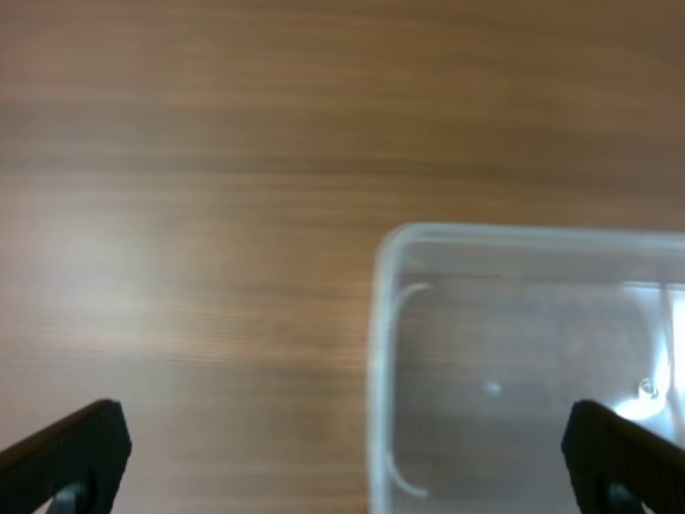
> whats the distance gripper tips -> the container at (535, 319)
The gap is 28.3 centimeters.
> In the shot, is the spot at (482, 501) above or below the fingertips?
The spot at (482, 501) appears below the fingertips in the shot.
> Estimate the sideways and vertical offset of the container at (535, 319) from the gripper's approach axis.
You'd move 13.7 centimeters right and 11.8 centimeters down.
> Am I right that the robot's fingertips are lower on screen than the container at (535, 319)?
Yes.
